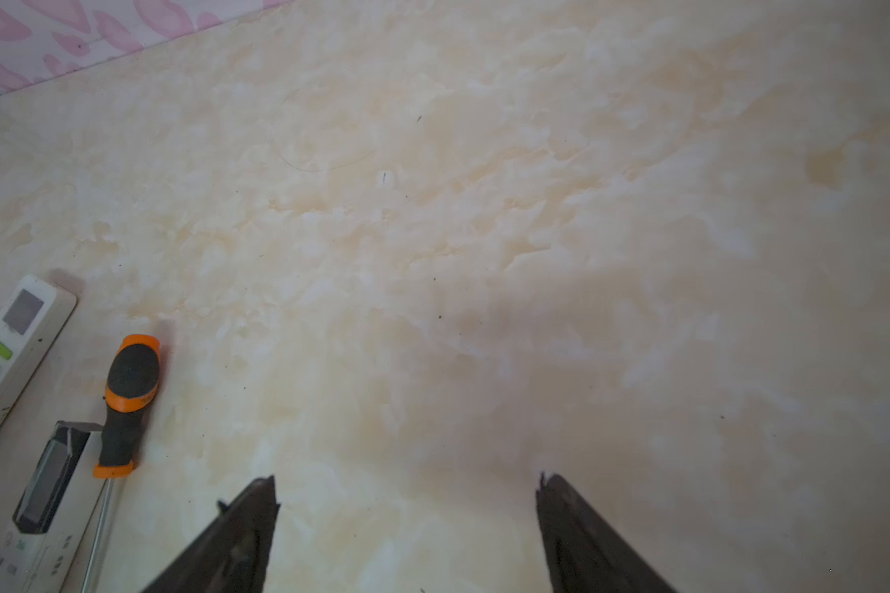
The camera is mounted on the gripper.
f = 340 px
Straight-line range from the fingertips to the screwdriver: twenty centimetres.
